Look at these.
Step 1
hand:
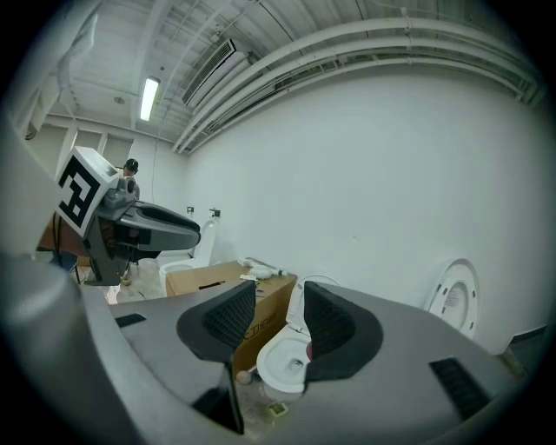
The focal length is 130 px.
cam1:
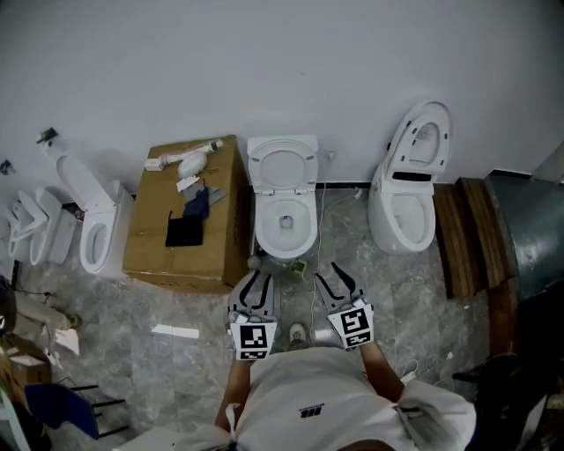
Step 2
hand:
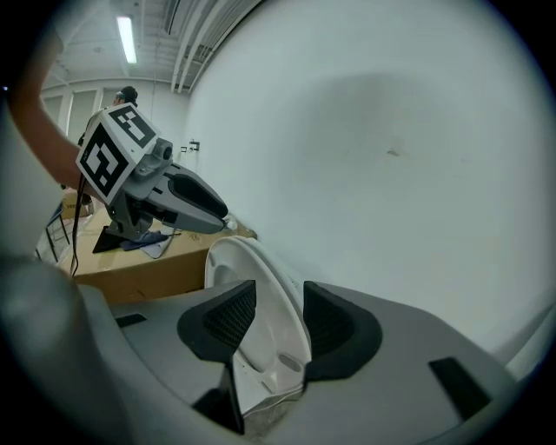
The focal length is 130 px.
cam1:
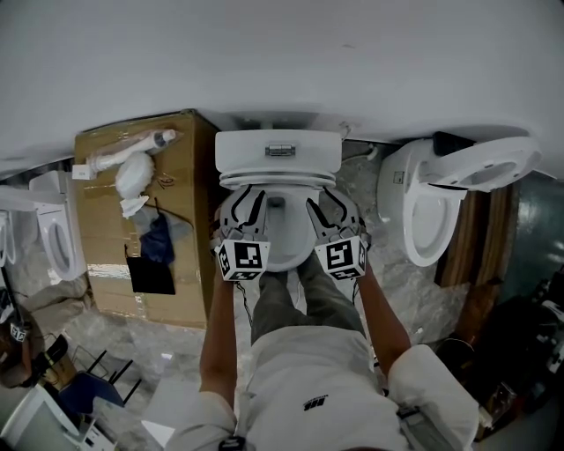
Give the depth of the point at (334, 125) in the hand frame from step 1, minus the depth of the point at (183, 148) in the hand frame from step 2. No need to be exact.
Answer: -1.0 m
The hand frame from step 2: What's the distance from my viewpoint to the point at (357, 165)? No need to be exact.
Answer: 0.3 m
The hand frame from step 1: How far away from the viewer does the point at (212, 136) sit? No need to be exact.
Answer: 2.2 m
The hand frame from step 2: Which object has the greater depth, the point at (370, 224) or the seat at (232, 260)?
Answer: The point at (370, 224)
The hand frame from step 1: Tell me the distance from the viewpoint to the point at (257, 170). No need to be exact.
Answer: 1.4 m
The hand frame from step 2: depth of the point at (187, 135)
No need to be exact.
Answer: 1.9 m
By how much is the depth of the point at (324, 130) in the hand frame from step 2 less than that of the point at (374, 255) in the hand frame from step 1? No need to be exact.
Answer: 0.4 m
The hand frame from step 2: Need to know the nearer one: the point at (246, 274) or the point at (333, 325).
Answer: The point at (333, 325)
